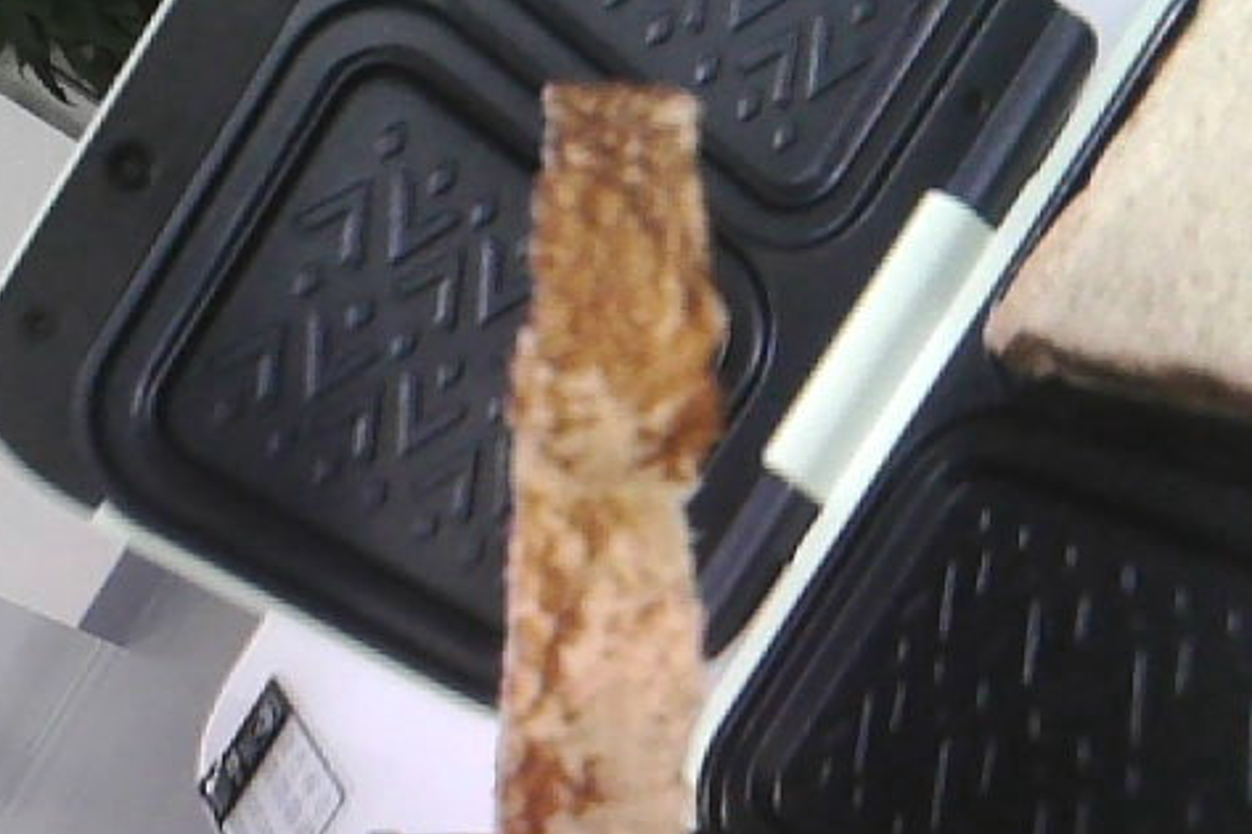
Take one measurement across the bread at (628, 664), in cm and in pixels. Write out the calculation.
True span ≈ 1.5 cm
Edges: (508, 659), (701, 668)
Apparent span = √((701 - 508)² + (668 - 659)²) = 193 px
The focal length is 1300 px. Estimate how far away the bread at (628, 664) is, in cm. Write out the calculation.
Depth = focal length · true span / apparent span = 1300 · 1.5 / 193 = 10.1 cm
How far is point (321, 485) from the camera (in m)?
0.298
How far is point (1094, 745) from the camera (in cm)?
25.4
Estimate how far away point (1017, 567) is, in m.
0.284
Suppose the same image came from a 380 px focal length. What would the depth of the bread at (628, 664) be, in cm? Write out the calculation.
Depth = focal length · true span / apparent span = 380 · 1.5 / 193 = 3.0 cm
